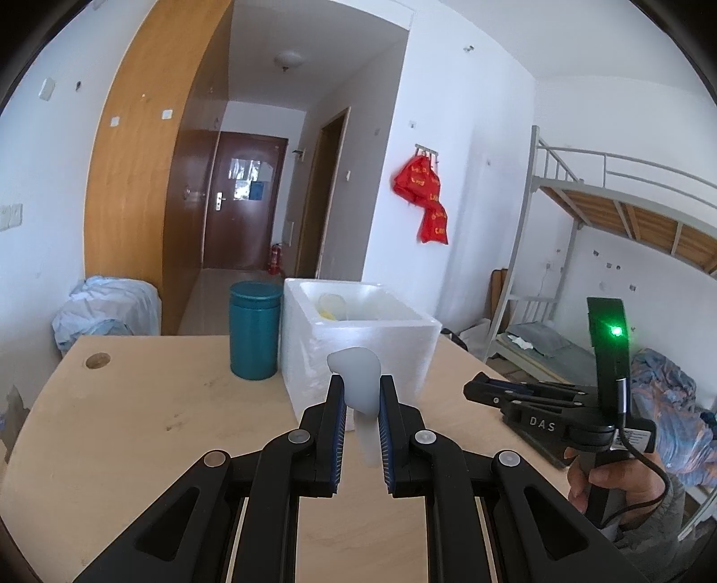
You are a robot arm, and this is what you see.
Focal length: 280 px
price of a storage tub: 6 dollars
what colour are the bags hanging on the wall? the bags hanging on the wall are red.
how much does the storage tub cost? the storage tub costs 6 dollars.
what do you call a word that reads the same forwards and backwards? a palindrome
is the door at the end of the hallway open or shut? the door at the end of the hallway is shut.
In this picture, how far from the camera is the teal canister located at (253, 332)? approximately 0.39 m
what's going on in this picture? a black gripper is holding a white object over a wooden table in a dorm-like room, with a second handheld gripper on the right and a bunk bed behind it.
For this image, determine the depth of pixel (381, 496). approximately 0.26 m
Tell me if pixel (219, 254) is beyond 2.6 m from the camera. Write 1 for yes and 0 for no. 1
